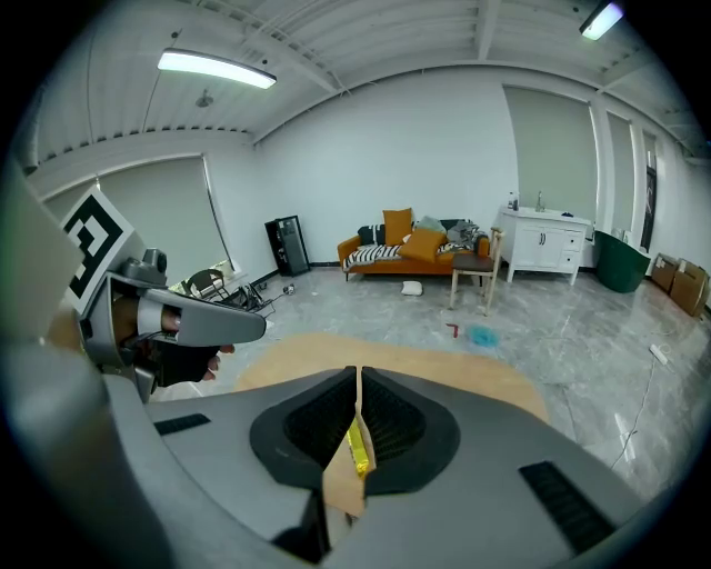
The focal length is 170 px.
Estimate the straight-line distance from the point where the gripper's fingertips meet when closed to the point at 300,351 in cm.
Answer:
60.0

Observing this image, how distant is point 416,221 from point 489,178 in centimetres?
108.4

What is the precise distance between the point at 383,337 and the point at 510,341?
3.041 ft

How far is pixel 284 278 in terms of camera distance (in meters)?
2.881

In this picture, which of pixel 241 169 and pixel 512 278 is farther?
pixel 241 169

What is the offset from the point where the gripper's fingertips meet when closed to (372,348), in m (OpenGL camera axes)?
(0.055, -0.171, -0.478)

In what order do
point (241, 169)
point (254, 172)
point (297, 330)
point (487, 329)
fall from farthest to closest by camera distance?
point (254, 172) > point (241, 169) > point (297, 330) > point (487, 329)

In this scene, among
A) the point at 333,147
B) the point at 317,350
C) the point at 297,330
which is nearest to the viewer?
the point at 317,350

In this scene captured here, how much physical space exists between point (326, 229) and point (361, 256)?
108.7cm

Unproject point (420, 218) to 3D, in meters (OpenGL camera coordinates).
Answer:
(0.810, 0.907, -2.062)

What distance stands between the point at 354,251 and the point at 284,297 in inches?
44.53

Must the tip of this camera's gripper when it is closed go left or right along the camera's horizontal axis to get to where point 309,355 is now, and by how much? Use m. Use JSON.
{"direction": "left", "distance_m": 0.184}

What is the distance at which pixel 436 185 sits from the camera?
1801 millimetres

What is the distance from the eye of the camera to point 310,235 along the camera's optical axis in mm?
2850

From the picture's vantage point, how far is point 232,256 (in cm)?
243.7

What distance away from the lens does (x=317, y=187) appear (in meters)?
2.389

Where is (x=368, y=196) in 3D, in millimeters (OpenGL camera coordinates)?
(125, 1278, -2193)

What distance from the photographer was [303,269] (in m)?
2.970

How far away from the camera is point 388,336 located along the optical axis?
1235 mm

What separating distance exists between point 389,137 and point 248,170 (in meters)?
2.468

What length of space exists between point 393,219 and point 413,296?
105.5 cm

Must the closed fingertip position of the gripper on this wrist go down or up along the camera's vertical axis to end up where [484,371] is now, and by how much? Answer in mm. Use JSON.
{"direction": "down", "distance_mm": 200}

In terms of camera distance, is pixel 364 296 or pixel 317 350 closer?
pixel 317 350

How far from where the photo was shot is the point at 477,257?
1285 mm

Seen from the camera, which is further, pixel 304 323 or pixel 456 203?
pixel 456 203

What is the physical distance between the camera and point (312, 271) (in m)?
2.942

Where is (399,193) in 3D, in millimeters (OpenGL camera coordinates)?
(530, 1231, -2026)
